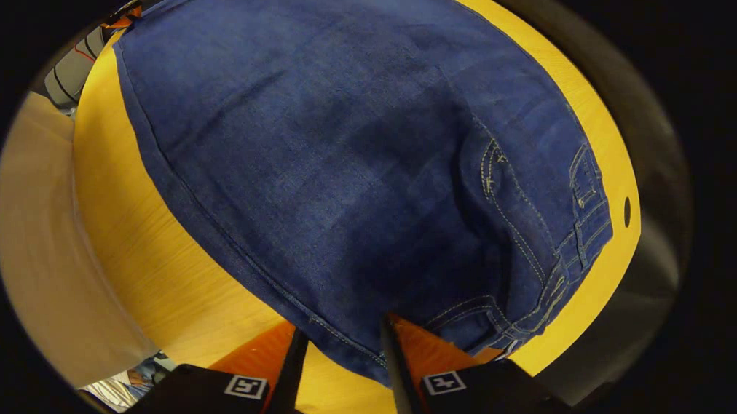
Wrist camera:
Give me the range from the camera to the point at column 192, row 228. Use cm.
Close to 11.2 centimeters.
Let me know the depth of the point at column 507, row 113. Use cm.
Roughly 14.1 centimeters.
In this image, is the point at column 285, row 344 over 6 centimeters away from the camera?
yes
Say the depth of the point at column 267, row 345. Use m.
Somewhere near 0.092 meters.
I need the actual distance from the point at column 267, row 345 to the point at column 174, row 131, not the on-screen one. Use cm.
That's roughly 16.3 centimeters.
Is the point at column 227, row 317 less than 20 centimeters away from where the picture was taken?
yes
